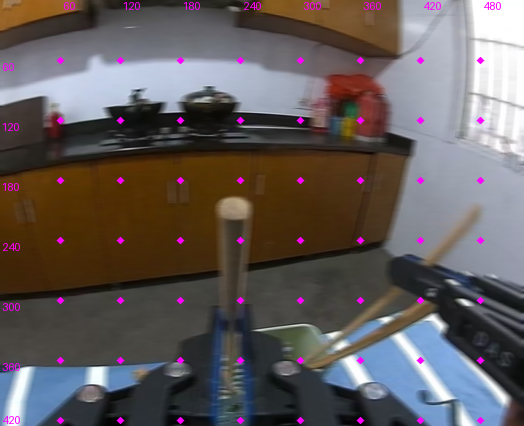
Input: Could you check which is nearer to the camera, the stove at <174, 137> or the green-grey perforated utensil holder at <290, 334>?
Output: The green-grey perforated utensil holder
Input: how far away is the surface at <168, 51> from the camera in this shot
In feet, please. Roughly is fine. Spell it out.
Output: Five feet
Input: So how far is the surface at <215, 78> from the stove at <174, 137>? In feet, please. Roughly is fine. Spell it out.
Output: Two feet
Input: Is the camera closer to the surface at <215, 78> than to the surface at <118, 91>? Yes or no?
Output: No
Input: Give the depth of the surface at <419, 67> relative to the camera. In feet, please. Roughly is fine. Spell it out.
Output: Five feet
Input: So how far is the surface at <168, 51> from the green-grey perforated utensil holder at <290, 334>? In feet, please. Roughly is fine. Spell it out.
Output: Six feet
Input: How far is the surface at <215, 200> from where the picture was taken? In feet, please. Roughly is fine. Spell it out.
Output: Four feet
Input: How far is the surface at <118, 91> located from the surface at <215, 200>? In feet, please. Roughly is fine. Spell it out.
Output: Three feet
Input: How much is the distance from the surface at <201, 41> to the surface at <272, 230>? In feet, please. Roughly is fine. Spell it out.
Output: Four feet
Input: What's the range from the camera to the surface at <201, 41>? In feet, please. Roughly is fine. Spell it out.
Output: Five feet
